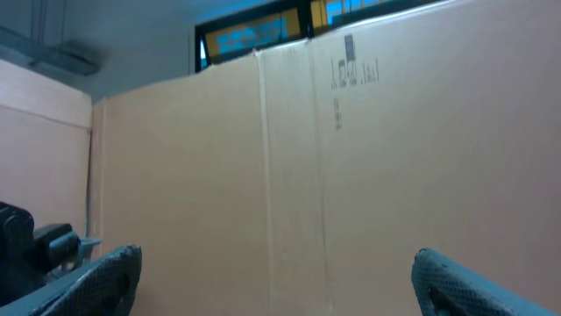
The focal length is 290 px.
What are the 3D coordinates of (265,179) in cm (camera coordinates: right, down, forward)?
(-3.2, 5.7, 72.7)

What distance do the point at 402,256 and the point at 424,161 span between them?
0.202 meters

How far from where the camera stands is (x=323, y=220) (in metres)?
0.658

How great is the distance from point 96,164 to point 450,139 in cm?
107.3

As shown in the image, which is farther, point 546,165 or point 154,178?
point 154,178

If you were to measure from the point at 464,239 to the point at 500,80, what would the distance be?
32.0cm

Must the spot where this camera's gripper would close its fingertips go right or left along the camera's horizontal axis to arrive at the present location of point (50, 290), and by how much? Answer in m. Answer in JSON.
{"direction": "left", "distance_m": 0.051}

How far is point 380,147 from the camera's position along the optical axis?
2.058ft

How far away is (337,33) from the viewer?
69.6 centimetres

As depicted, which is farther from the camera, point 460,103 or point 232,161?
point 232,161

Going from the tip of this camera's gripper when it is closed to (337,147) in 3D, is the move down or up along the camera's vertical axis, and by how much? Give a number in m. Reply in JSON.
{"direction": "up", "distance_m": 0.058}

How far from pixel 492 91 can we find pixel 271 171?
0.500 metres

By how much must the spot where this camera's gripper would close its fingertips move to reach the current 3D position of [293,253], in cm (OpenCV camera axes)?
(3.7, 19.4, 58.2)

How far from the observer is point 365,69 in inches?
25.97

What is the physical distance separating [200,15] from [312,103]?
7.739 ft

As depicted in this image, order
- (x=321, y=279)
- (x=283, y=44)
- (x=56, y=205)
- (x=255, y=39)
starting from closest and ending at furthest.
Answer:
(x=321, y=279), (x=283, y=44), (x=56, y=205), (x=255, y=39)

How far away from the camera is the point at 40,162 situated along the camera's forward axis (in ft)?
2.995

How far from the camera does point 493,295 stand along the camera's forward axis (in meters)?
0.062

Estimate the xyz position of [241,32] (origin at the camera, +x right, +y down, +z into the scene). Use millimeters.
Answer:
(-282, -958, 2192)

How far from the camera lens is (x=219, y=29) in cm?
228.6

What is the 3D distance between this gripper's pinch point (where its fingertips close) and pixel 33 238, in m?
0.540

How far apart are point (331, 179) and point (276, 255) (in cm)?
23.0

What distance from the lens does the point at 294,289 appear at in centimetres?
66.7

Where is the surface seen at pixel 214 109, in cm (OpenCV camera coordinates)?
(-18.2, -13.6, 81.5)

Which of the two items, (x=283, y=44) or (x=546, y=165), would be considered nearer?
(x=546, y=165)

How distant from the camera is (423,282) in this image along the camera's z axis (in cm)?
8.8

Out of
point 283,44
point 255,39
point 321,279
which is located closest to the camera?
point 321,279
